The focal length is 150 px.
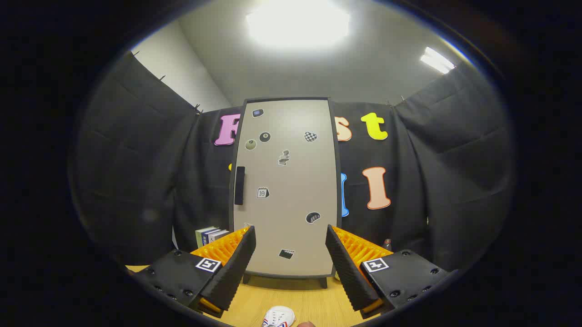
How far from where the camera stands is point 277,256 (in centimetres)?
45.2

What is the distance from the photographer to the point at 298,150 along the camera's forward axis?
51.1 cm

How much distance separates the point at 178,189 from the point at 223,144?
0.539 meters

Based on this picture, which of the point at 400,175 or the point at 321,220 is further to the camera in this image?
the point at 400,175

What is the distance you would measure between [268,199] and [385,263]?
0.450 meters

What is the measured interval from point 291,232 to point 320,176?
0.789 feet

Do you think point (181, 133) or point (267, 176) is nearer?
point (267, 176)

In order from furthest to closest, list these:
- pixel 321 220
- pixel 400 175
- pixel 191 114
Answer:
pixel 191 114, pixel 400 175, pixel 321 220

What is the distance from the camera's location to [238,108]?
1156 millimetres

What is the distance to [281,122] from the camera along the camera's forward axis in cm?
54.1

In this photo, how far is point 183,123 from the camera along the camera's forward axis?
1.017m

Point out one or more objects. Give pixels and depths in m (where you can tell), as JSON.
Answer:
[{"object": "dark handle", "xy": [239, 185], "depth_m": 0.488}, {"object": "closed shoe cabinet door", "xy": [287, 186], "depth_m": 0.489}, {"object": "table", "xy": [313, 301]}]

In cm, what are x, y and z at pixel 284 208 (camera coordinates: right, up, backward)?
(-3.4, -14.7, -47.7)

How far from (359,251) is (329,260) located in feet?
1.498

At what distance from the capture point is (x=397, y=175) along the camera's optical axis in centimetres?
79.7

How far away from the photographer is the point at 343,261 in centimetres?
9.1

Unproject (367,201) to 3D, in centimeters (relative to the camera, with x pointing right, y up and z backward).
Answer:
(44.1, -22.6, -81.2)

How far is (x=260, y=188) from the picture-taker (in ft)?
1.624
